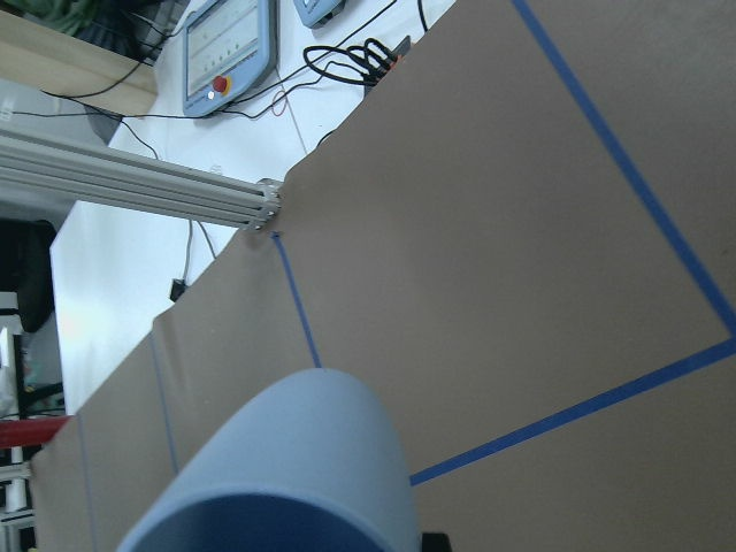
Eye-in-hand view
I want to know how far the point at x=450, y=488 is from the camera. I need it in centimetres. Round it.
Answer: 49
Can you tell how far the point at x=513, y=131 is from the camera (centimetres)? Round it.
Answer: 48
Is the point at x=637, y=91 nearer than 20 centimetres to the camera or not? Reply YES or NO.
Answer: NO
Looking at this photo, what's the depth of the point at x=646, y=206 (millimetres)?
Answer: 394
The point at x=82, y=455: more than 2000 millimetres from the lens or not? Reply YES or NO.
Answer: NO
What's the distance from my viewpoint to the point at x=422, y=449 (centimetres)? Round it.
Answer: 52
